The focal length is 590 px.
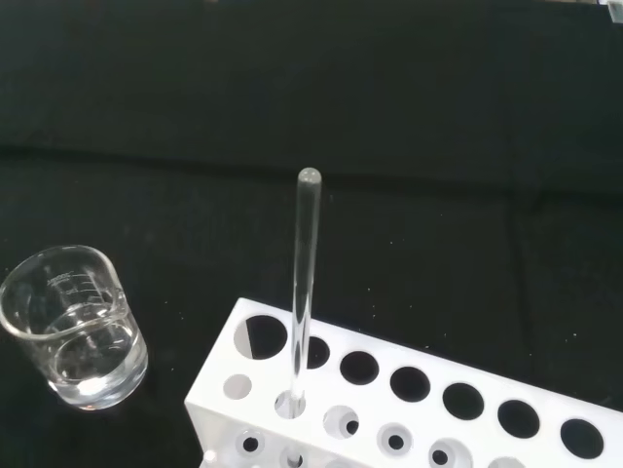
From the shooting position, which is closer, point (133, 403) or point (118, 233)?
point (133, 403)

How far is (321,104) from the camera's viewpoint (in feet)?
2.005

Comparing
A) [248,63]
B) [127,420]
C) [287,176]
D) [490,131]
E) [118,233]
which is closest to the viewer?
[127,420]

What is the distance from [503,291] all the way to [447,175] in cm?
13.1

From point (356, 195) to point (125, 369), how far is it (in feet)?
0.803

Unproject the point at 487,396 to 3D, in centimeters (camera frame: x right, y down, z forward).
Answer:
(9.0, 8.5, 31.4)

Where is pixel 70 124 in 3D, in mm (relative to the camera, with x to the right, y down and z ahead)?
(-241, -109, 592)

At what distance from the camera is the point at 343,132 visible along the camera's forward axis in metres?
0.583

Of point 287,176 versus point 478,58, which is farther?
point 478,58

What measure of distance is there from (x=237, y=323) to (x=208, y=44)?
1.433 feet

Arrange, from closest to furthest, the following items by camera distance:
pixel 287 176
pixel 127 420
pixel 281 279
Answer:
1. pixel 127 420
2. pixel 281 279
3. pixel 287 176

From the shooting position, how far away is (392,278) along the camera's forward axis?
1.543 feet

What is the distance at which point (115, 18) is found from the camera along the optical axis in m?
0.717

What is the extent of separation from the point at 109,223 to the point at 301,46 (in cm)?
31.0

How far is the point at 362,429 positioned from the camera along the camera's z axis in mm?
303

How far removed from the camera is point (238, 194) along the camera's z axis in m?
0.530

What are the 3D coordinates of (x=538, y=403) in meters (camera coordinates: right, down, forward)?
(0.116, 0.087, 0.311)

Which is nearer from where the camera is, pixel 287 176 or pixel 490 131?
pixel 287 176

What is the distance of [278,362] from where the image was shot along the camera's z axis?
0.327 metres

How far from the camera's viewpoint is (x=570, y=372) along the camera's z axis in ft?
1.374

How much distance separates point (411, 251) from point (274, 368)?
0.201 meters

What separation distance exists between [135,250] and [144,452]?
0.170 meters

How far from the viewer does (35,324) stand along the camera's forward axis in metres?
0.376
